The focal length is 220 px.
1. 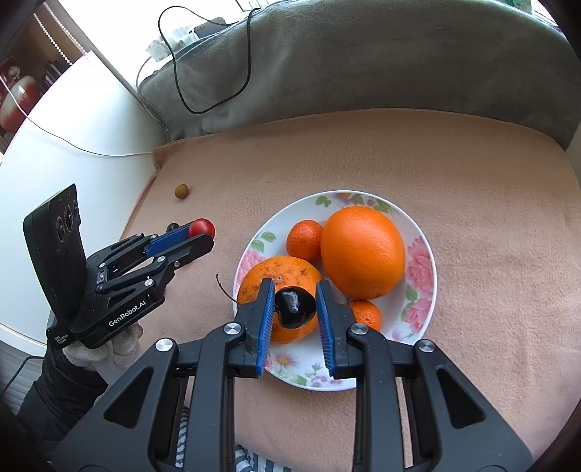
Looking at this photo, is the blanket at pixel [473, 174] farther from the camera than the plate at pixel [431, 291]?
yes

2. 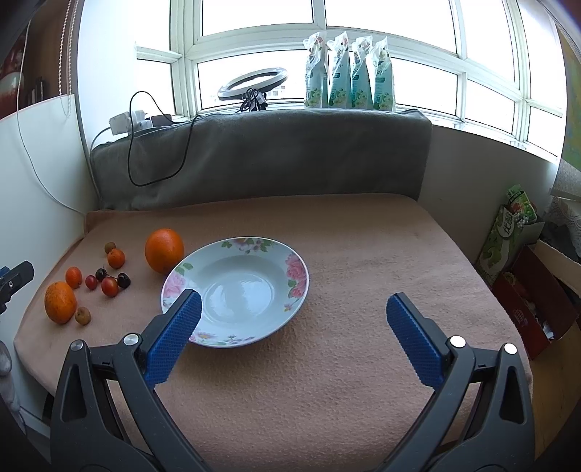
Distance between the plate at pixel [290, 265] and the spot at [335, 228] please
Approximately 136 mm.

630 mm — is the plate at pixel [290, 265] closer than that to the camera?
yes

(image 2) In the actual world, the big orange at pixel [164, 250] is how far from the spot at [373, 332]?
Straight line: 293 mm.

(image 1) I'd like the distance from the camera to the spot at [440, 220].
About 185 mm.

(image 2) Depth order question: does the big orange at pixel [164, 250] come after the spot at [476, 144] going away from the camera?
no

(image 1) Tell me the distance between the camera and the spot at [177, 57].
Estimated at 243 mm.

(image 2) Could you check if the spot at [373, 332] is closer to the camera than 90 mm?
no

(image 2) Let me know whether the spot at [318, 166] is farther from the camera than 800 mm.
no

